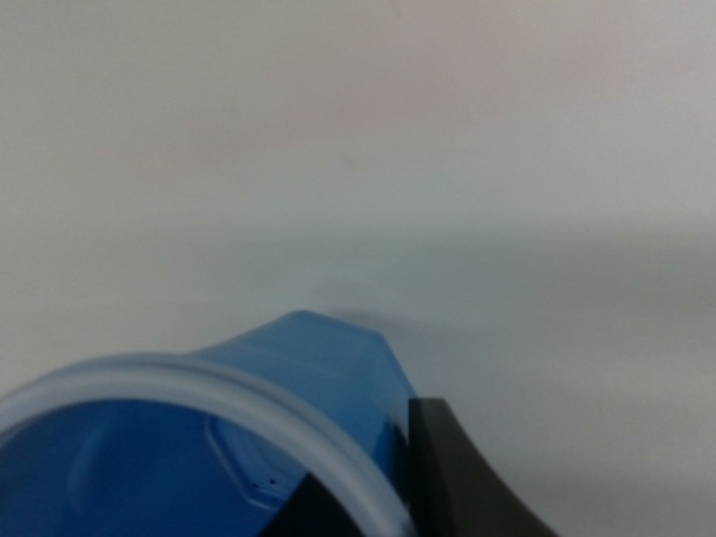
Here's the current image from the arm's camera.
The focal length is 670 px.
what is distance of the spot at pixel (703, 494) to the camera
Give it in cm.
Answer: The camera is 17.9 cm from the spot at pixel (703, 494).
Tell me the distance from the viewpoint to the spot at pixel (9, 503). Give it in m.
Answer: Its depth is about 0.152 m.
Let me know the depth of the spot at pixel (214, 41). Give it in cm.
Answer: Estimated at 18.9 cm.
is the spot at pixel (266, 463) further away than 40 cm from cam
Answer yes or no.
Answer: No.
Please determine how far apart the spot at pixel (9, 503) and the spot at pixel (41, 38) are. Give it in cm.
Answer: I get 13.0 cm.
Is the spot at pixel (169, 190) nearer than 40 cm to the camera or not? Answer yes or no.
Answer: Yes.
